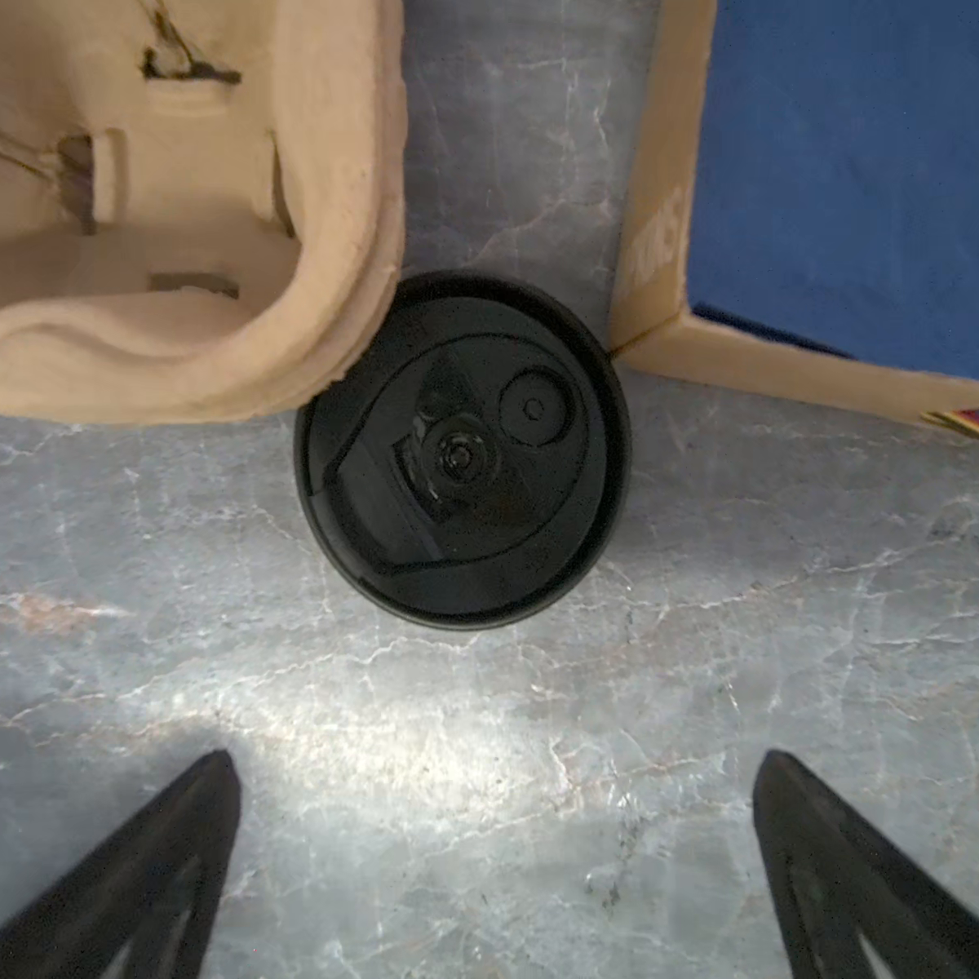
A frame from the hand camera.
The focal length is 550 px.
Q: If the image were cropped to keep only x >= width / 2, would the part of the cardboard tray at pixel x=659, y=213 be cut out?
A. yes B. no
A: B
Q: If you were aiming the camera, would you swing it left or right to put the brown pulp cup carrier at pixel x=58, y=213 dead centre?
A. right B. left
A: B
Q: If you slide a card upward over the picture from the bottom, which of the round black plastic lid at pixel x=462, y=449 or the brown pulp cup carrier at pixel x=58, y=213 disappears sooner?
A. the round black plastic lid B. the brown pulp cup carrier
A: A
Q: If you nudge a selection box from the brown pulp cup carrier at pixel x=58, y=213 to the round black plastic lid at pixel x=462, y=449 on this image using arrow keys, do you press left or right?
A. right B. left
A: A
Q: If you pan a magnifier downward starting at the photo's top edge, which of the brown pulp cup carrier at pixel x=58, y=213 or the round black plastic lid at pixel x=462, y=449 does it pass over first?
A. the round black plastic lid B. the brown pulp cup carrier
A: B
